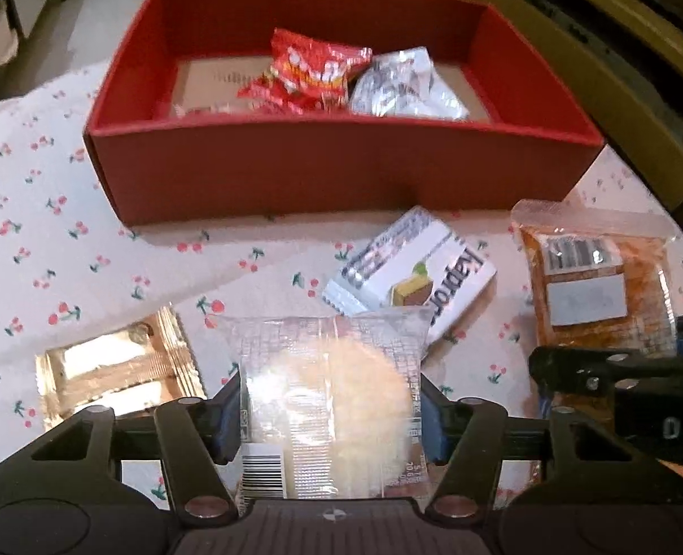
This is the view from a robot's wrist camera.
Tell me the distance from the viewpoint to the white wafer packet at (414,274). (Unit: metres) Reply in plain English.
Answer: Measured from the camera, the white wafer packet at (414,274) is 0.205 metres away.
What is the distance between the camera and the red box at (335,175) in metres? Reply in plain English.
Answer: Judging by eye, the red box at (335,175) is 0.212 metres from the camera.
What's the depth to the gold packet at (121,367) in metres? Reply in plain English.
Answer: The range from the camera to the gold packet at (121,367) is 0.172 metres.
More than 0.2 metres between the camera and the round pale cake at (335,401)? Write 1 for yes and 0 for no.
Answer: 0
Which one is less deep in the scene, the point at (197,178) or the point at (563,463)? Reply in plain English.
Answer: In the depth comparison of the point at (197,178) and the point at (563,463), the closer one is the point at (563,463).
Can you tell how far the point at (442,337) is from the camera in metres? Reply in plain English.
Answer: The estimated depth of the point at (442,337) from the camera is 0.210 metres.
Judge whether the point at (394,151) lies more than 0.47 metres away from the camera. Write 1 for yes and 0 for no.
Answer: 0
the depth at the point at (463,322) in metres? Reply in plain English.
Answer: In this image, the depth of the point at (463,322) is roughly 0.216 metres.
